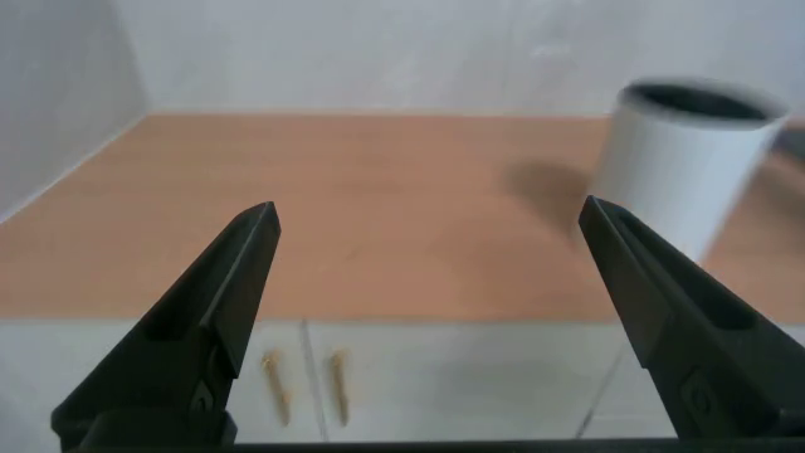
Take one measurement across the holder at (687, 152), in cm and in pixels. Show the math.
True size ≈ 15.3 cm
Edge pixels: (616, 110), (744, 186)
Size in the image = √((744 − 616)² + (186 − 110)²) = 149 px
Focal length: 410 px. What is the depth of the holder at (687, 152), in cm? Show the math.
Depth = focal length × true size ÷ size in the image = 410 × 15.3 ÷ 149 = 42.1 cm
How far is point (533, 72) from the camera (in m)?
0.899
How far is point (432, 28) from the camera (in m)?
0.840
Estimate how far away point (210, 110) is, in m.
0.936
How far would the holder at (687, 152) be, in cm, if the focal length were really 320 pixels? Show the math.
Depth = focal length × true size ÷ size in the image = 320 × 15.3 ÷ 149 = 32.9 cm
